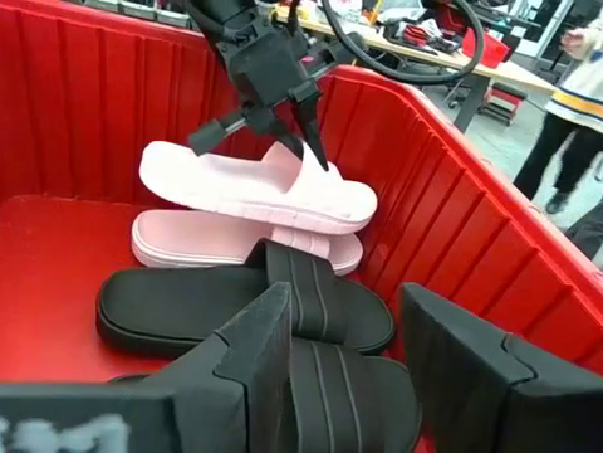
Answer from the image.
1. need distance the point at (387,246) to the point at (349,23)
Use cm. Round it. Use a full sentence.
The distance of the point at (387,246) from the point at (349,23) is about 200 cm.
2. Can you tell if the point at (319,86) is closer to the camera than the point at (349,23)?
Yep
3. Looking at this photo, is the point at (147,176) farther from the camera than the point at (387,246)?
Nope
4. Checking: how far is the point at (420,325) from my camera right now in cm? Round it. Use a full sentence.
The camera sees the point at (420,325) at a depth of 9 cm.
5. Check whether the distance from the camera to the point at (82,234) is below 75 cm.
Yep
